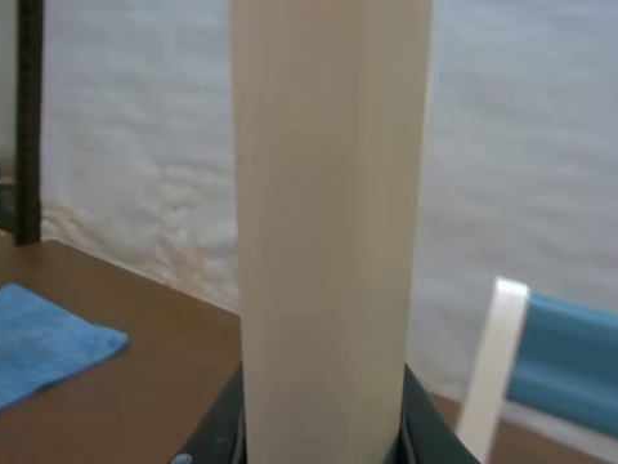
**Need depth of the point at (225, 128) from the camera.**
~28.5 inches

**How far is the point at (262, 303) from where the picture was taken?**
~2.5 inches

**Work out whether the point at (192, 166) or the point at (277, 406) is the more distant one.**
The point at (192, 166)

